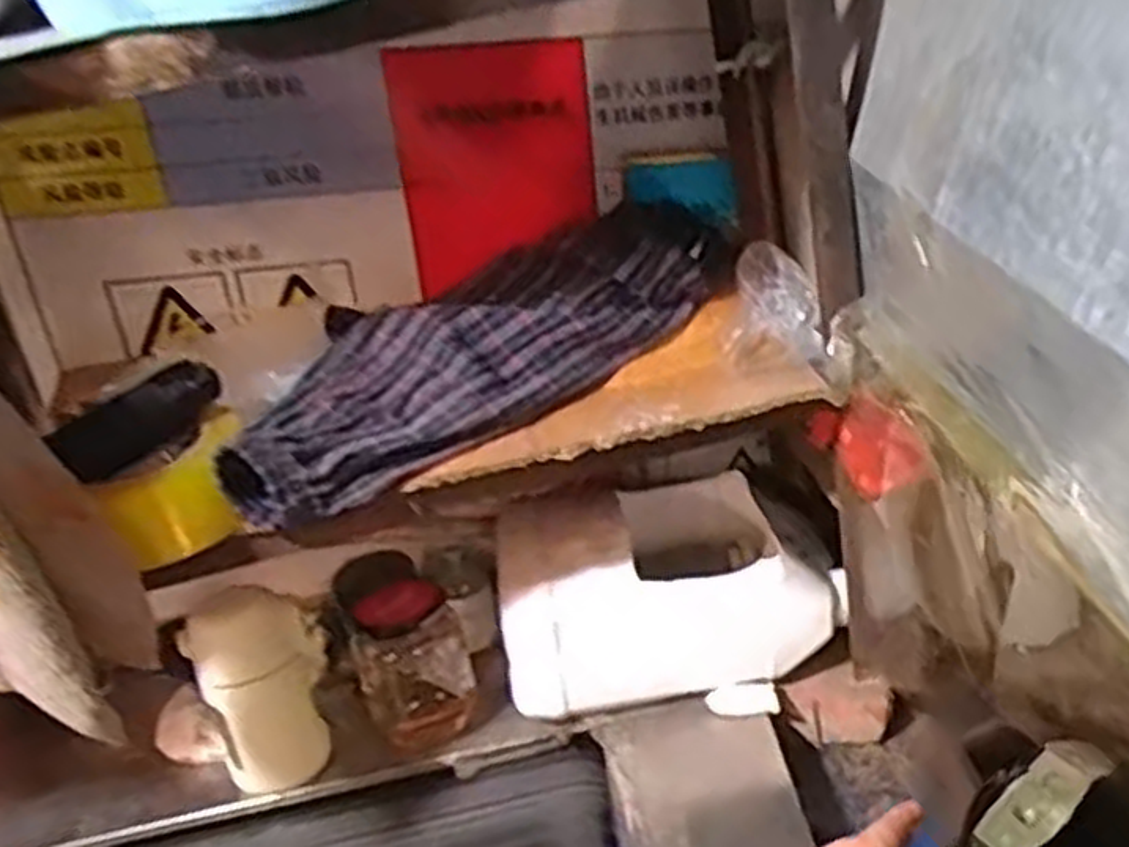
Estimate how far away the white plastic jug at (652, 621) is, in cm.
91.4
